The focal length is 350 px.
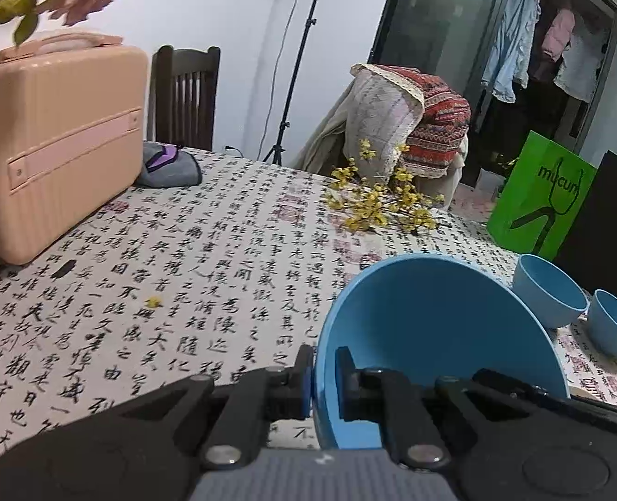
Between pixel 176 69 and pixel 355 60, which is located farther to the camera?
pixel 355 60

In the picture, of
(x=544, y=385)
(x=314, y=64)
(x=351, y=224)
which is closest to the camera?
(x=544, y=385)

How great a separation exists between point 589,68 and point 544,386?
3.44m

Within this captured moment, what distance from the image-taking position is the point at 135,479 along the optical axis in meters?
0.04

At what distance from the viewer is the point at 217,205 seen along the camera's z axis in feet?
1.85

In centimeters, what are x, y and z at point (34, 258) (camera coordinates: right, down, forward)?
(-35.3, 0.4, 34.3)

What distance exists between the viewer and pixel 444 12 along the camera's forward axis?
167.0cm

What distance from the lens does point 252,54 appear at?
1605 millimetres

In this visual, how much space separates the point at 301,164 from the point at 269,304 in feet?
3.70

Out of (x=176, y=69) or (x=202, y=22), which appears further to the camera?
(x=202, y=22)

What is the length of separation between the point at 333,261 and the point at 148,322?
0.27 metres

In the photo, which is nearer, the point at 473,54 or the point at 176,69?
the point at 176,69

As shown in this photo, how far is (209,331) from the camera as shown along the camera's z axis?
33.8 cm

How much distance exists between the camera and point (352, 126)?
3.928ft

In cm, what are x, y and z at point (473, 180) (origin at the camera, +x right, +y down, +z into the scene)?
(190.9, -84.0, 366.0)

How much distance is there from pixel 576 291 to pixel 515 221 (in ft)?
0.83

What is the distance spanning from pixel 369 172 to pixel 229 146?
949 mm

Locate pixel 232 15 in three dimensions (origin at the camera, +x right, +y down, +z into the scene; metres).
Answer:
(-0.321, -0.968, 1.159)

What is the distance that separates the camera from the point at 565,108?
2.91 meters

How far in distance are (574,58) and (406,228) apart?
10.135ft

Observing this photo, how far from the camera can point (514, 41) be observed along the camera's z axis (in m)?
2.03

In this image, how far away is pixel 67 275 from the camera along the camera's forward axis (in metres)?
0.34

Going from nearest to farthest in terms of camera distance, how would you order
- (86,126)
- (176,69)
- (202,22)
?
(86,126) → (176,69) → (202,22)
